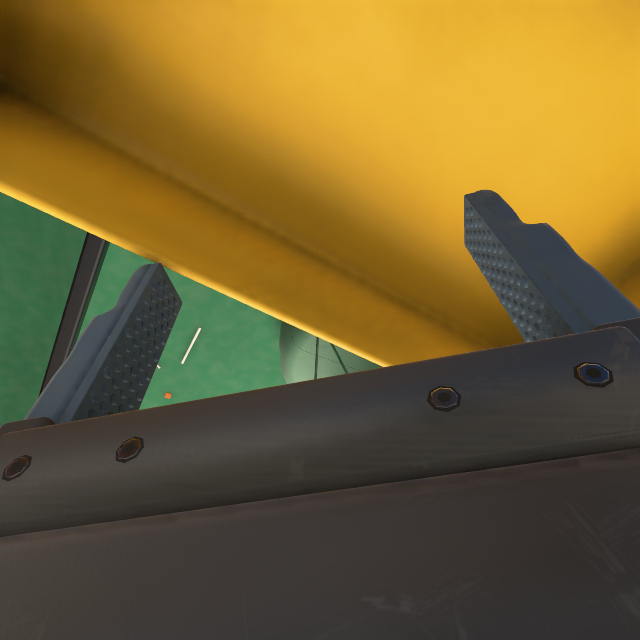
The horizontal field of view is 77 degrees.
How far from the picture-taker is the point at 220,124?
18.3 cm

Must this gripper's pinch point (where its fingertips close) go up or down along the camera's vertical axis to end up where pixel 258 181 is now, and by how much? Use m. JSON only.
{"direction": "up", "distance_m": 0.044}

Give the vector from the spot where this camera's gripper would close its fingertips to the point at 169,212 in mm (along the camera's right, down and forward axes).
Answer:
(-62, -22, 24)

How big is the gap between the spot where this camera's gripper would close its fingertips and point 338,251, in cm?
7.7

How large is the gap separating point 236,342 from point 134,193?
46.40 inches

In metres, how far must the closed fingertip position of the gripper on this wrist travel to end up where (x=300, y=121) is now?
0.073

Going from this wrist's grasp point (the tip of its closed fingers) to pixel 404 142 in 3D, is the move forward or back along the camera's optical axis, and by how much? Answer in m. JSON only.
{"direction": "forward", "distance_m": 0.039}

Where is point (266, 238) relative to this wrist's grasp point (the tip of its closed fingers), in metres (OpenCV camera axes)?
(-0.024, -0.017, 0.057)

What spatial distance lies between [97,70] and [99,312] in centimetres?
121.8

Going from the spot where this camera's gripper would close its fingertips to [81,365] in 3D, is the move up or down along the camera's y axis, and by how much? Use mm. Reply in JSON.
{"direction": "down", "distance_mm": 37}

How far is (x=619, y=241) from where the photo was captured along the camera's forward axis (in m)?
0.225

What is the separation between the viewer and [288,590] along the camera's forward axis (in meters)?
0.044

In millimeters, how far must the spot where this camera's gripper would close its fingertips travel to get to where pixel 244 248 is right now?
50

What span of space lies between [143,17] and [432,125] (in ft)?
0.418

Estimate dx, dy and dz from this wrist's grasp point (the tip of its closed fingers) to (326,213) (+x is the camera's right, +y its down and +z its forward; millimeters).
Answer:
(7, -31, 61)

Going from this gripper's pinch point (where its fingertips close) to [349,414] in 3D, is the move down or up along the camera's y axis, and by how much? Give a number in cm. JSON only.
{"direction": "down", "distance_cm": 3.9}

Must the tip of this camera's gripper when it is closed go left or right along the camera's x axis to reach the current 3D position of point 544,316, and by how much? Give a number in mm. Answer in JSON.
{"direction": "right", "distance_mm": 54}

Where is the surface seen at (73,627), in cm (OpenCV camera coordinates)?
(-2.8, 3.5, 4.6)

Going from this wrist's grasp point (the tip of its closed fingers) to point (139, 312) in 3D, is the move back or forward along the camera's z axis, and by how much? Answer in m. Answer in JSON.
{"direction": "back", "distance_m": 0.021}

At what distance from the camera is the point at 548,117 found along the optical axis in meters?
0.185
